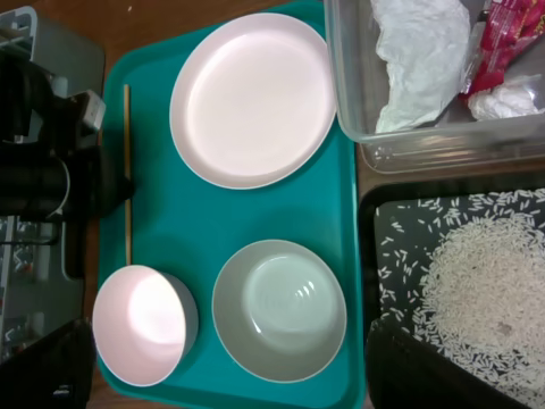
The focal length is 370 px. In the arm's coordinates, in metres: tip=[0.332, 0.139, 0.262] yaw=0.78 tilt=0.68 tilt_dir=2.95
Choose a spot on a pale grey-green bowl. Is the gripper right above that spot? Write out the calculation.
Pale grey-green bowl: pixel (278, 302)
Spot straight below the gripper: (350, 272)
Offset right in the picture ≈ -0.068 m
Offset up in the picture ≈ -0.031 m
Picture right, in the arm's axes = (cos(yaw), sin(yaw)) = (cos(0.78), sin(0.78)) = (0.711, 0.703)
Picture up, in the arm's axes = (-sin(yaw), cos(yaw)) = (-0.703, 0.711)
Move = offset right × picture right + offset up × picture up = -0.068 × (0.711, 0.703) + (-0.031) × (-0.703, 0.711) = (-0.027, -0.070) m
Goal = tip + move = (0.332, 0.139) + (-0.027, -0.070) = (0.305, 0.069) m
Length of the move = √((-0.027)² + (-0.070)²) = 0.075 m
Lined up (within 0.02 m)? 0.075 ≥ 0.02, so no
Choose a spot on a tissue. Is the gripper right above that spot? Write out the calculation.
Tissue: pixel (421, 46)
Spot straight below the gripper: (350, 272)
Offset right in the picture ≈ 0.066 m
Offset up in the picture ≈ 0.186 m
Picture right, in the arm's axes = (cos(yaw), sin(yaw)) = (cos(0.78), sin(0.78)) = (0.711, 0.703)
Picture up, in the arm's axes = (-sin(yaw), cos(yaw)) = (-0.703, 0.711)
Move = offset right × picture right + offset up × picture up = 0.066 × (0.711, 0.703) + 0.186 × (-0.703, 0.711) = (-0.084, 0.179) m
Goal = tip + move = (0.332, 0.139) + (-0.084, 0.179) = (0.248, 0.318) m
Length of the move = √((-0.084)² + 0.179²) = 0.198 m
Lined up (within 0.02 m)? 0.198 ≥ 0.02, so no
